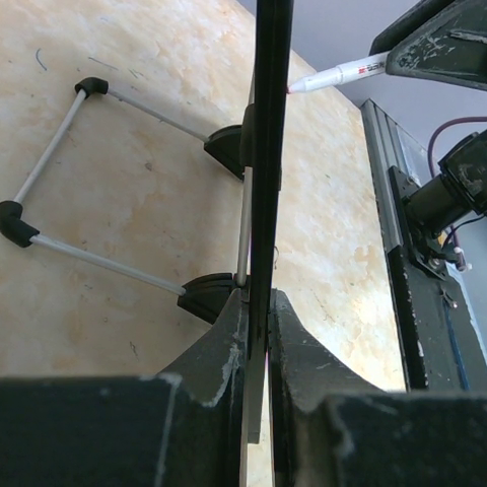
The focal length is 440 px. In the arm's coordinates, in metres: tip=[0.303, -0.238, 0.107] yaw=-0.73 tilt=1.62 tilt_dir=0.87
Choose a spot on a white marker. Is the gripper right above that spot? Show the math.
White marker: pixel (369, 66)
Going straight down, the gripper lands at: (140, 403)
Offset right in the image ≈ 0.037 m
Offset up in the image ≈ 0.135 m
Image right, in the arm's axes = (cos(yaw), sin(yaw)) = (cos(-0.73), sin(-0.73)) = (0.745, -0.667)
Image up, in the arm's axes = (-sin(yaw), cos(yaw)) = (0.667, 0.745)
Move = offset right × image right + offset up × image up = 0.037 × (0.745, -0.667) + 0.135 × (0.667, 0.745) = (0.118, 0.076) m
Target = tip + move = (0.303, -0.238) + (0.118, 0.076) = (0.421, -0.162) m
Length of the move = √(0.118² + 0.076²) = 0.140 m
Lined up (within 0.02 m)? 0.140 ≥ 0.02, so no
